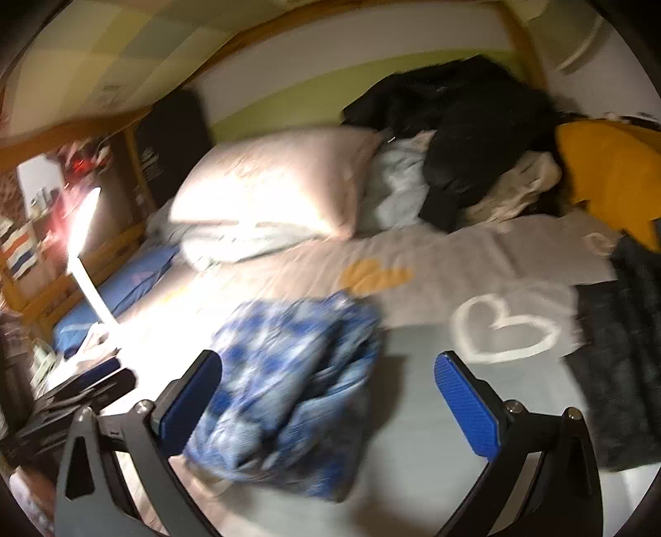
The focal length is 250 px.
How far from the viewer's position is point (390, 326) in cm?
31.1

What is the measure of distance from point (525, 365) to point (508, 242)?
0.292m

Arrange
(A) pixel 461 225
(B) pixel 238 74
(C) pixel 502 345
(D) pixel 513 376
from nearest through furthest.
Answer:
(D) pixel 513 376 < (C) pixel 502 345 < (A) pixel 461 225 < (B) pixel 238 74

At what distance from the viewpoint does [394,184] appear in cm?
64.8

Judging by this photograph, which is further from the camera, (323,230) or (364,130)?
(364,130)

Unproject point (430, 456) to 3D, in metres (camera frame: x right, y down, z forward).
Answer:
(0.081, 0.139, 0.152)

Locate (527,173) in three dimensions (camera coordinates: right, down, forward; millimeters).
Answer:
(488, -260, 433)

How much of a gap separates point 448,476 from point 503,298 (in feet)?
0.765

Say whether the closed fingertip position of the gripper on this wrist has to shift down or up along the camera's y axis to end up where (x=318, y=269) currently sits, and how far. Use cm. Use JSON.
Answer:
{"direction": "up", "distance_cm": 5.8}

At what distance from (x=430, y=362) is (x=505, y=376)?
0.083 m

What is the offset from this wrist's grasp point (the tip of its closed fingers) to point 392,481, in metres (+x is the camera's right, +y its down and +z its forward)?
(0.048, 0.118, 0.015)

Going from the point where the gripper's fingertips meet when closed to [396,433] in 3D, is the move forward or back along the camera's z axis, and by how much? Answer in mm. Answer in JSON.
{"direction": "forward", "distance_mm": 54}

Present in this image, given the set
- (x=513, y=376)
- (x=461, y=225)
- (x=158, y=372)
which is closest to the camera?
(x=513, y=376)

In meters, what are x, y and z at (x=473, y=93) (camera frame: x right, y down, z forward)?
(0.381, -0.487, 0.443)

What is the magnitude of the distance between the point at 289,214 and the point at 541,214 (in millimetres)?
643

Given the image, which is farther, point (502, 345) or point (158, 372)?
point (158, 372)

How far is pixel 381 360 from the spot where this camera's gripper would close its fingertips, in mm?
157

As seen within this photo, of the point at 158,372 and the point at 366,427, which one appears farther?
the point at 158,372

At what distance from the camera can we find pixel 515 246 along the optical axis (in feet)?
1.185

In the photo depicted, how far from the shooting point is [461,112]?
44.7 cm

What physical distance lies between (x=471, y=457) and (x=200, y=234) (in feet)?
2.999

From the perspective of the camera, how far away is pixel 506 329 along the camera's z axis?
23.0cm

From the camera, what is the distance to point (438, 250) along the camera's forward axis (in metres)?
0.444

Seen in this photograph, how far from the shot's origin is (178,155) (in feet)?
3.293

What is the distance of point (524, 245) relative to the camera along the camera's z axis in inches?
14.00

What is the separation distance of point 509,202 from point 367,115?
516 mm

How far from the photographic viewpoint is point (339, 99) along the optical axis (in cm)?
81.4
